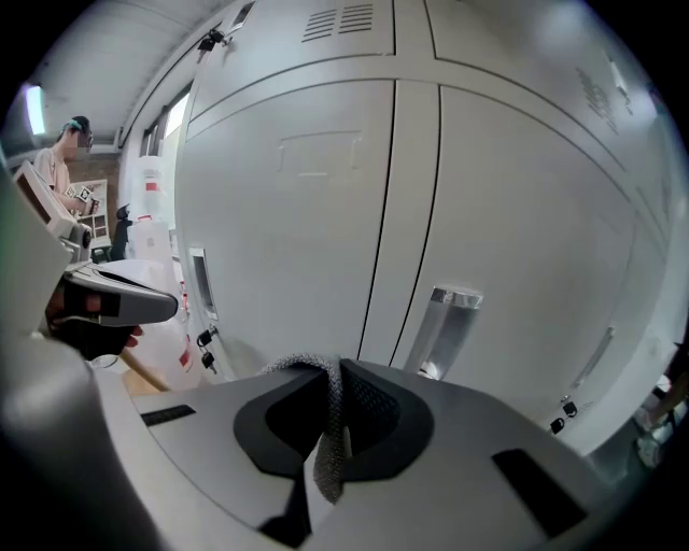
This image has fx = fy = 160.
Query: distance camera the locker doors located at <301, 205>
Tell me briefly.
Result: About 11.4 cm.
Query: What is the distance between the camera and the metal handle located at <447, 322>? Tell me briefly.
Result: 11.2 cm from the camera.
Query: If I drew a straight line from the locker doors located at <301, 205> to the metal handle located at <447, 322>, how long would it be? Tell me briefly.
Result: About 14.3 cm, straight-line.
